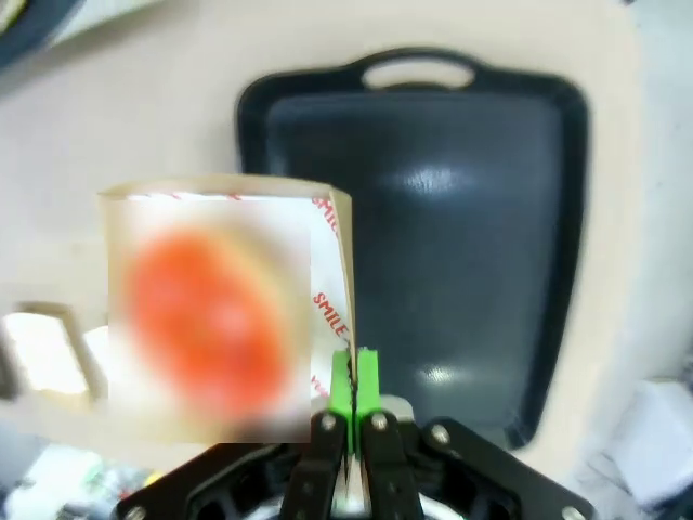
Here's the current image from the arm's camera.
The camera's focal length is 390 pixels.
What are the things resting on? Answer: They are on a pale, cream-colored tabletop.
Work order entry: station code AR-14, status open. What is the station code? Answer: The station code is AR-14.
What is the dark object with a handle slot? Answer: A black tray
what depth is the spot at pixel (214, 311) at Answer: 14.7 cm
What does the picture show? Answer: A gripper with green fingertips is at the edge of a paper-lined box holding a blurry red item, beside a black tray.
